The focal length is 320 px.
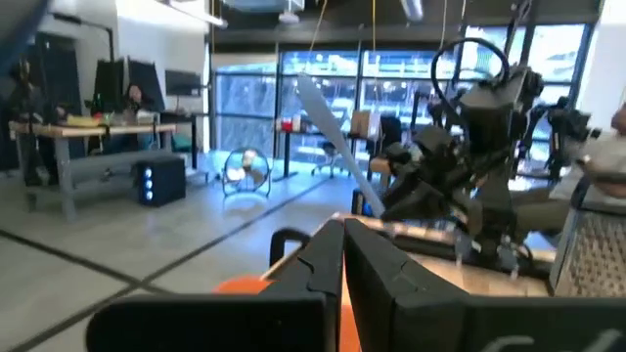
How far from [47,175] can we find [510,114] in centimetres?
409.7

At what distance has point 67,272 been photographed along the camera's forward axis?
2134 millimetres

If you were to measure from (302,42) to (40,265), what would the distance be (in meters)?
4.399

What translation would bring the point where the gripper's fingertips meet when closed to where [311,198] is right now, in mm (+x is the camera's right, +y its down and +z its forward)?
(-58, 228, 4035)

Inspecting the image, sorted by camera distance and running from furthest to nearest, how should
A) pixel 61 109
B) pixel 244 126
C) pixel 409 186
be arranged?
pixel 244 126, pixel 61 109, pixel 409 186

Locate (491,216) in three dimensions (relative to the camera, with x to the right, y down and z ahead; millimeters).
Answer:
(367, 78, 655)

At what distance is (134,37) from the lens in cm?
451.9

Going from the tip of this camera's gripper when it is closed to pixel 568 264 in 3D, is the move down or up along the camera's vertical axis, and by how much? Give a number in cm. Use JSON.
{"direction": "down", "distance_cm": 13.6}

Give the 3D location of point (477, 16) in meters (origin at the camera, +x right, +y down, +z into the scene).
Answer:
(2.138, -2.142, 4.120)

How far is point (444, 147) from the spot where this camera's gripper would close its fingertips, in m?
0.331

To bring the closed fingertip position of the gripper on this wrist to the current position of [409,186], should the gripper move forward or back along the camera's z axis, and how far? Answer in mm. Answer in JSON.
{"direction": "forward", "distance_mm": 339}

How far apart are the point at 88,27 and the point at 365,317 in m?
5.459

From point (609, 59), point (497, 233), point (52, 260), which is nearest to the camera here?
point (497, 233)

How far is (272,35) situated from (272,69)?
55.2 centimetres

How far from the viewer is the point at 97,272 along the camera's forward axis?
7.083 ft

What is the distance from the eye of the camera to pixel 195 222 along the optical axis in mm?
3145

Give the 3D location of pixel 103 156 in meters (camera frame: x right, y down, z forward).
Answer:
(-2.176, -0.227, 3.222)

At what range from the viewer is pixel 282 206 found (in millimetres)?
3750

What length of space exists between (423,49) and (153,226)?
4.105m

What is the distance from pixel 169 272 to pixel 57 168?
76.34 inches

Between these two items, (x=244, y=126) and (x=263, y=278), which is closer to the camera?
(x=263, y=278)

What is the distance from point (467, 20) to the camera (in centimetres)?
417.6

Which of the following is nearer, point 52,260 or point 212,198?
point 52,260

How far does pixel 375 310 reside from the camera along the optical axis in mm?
70

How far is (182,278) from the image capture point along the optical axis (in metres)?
2.175

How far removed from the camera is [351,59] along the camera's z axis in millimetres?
4874

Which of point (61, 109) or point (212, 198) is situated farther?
point (212, 198)
